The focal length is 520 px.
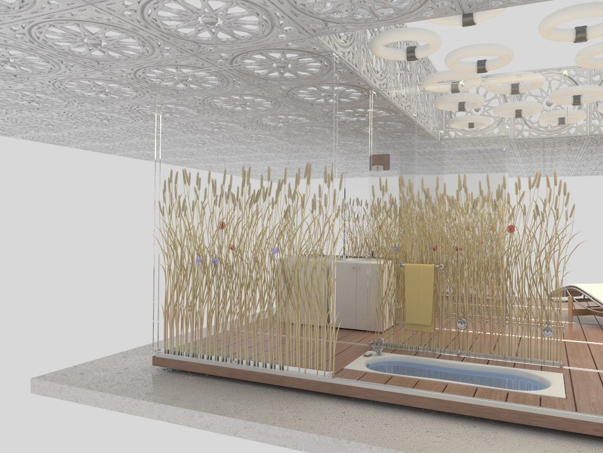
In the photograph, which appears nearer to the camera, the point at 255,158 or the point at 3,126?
the point at 255,158

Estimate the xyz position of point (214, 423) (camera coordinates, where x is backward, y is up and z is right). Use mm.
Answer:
(-3808, -1432, -633)

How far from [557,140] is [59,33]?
4385 mm

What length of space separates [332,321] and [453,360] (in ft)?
4.35

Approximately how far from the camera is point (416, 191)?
512 centimetres

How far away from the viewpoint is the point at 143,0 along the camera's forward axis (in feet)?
12.1

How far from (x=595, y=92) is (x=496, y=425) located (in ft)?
16.9

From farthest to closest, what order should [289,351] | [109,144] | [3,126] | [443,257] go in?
[109,144]
[3,126]
[443,257]
[289,351]

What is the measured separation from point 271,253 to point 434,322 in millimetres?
1812

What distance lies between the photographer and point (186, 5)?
3.77 metres

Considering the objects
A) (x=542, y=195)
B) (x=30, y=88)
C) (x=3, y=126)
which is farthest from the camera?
(x=3, y=126)

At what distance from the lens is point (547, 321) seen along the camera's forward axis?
462 centimetres

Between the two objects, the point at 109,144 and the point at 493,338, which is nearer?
the point at 493,338

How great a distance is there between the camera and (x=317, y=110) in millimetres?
4208

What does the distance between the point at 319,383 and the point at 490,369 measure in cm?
155

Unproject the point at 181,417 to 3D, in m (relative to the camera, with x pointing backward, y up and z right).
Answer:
(-3.93, -1.43, -0.90)

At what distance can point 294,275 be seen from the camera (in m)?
4.29

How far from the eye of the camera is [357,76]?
5.49 m

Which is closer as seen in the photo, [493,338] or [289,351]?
[289,351]

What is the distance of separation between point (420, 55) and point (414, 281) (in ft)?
7.74

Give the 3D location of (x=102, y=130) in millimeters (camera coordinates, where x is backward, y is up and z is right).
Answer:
(-8895, 1630, -3385)

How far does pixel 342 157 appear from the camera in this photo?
6779 mm

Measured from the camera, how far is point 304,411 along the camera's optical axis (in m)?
3.89
